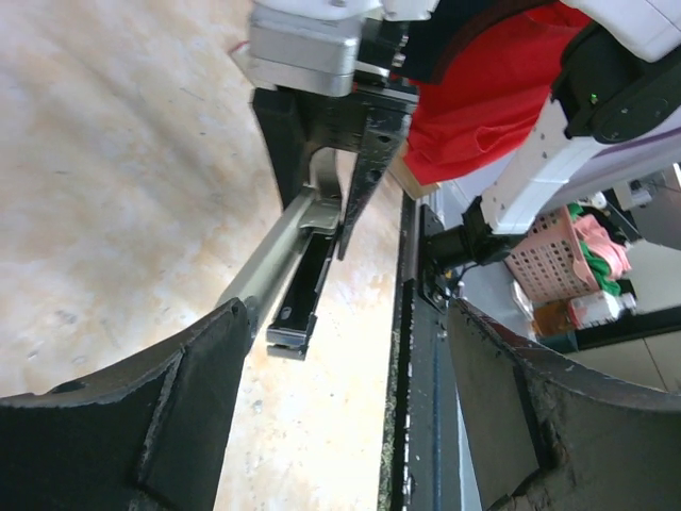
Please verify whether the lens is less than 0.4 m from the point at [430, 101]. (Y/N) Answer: N.
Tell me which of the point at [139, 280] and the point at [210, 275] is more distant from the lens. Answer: point at [210, 275]
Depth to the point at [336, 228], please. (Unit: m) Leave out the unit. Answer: 0.261
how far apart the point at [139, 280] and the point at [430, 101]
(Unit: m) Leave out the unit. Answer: 0.496
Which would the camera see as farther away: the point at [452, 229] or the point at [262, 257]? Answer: point at [452, 229]
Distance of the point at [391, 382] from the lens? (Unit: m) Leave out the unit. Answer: 0.477
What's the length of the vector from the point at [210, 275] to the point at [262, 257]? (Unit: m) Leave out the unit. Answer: 0.130
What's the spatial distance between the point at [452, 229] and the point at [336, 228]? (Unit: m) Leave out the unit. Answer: 0.418
